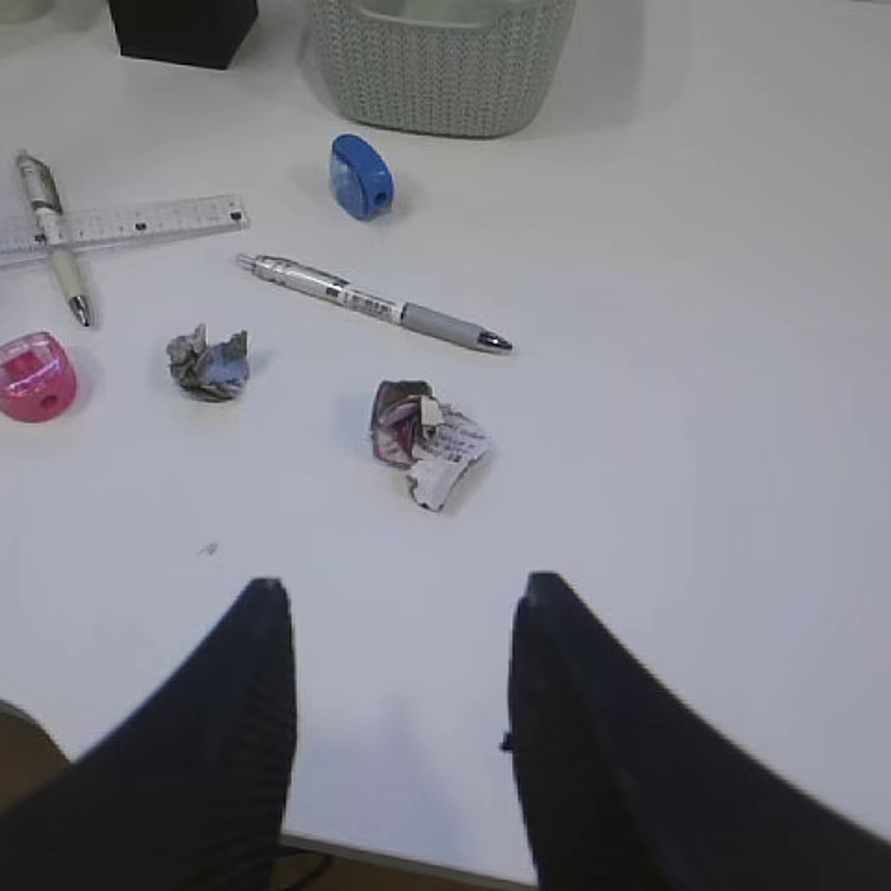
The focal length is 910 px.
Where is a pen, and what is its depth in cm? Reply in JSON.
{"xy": [288, 273], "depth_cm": 45.9}
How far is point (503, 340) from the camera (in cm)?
43.3
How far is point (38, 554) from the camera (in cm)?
37.3
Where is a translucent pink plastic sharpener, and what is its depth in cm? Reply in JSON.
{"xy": [28, 379], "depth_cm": 40.4}
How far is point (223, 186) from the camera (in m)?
0.514
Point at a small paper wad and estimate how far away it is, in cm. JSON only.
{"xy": [422, 435], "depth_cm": 39.1}
